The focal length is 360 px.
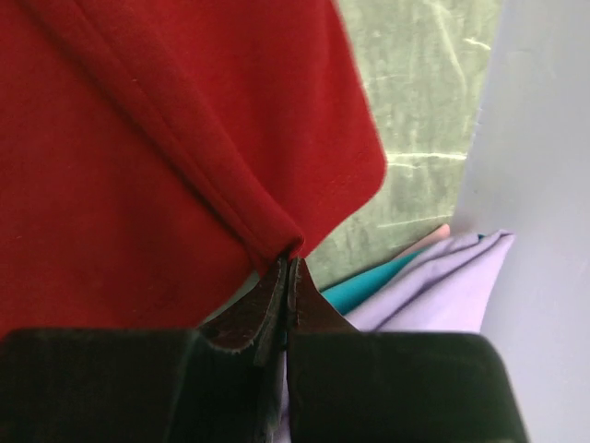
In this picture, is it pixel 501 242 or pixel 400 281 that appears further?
pixel 501 242

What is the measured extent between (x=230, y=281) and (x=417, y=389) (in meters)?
0.122

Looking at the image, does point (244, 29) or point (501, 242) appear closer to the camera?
point (244, 29)

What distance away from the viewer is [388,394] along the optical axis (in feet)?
0.099

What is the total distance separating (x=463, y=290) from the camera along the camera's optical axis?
21.1cm

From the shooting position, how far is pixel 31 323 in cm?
10.6

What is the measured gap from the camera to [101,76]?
3.75 inches

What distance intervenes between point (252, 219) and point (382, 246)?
113mm

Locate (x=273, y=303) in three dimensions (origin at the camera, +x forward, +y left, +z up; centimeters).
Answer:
(9.4, 0.8, -2.2)

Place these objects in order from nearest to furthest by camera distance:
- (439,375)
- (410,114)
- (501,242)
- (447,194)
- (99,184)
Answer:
(439,375), (99,184), (410,114), (501,242), (447,194)

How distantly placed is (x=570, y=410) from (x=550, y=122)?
207 mm

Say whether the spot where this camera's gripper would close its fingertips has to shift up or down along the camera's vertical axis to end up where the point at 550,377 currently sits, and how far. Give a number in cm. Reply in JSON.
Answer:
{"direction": "down", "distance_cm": 9.6}

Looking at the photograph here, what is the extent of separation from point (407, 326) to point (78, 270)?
148mm

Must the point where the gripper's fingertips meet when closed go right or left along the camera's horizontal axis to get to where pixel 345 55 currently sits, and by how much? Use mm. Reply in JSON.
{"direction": "right", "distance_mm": 22}

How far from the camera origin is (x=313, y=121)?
0.462ft

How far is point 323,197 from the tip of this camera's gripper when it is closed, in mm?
33

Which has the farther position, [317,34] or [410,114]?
[410,114]

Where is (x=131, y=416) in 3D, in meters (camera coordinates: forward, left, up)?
(0.029, 0.014, -0.016)

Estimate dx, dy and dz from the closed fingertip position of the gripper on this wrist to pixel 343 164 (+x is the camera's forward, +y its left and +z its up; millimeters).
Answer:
(11, -24, 43)

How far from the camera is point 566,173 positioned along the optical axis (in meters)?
0.207

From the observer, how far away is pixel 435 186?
23.7cm

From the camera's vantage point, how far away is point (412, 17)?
0.161 meters

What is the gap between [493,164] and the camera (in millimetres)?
239

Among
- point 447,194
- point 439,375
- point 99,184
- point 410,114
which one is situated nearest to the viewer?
point 439,375

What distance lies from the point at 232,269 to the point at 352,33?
105mm

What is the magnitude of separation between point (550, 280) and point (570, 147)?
0.088 meters

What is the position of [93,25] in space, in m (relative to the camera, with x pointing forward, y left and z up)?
(0.089, 0.052, 0.048)
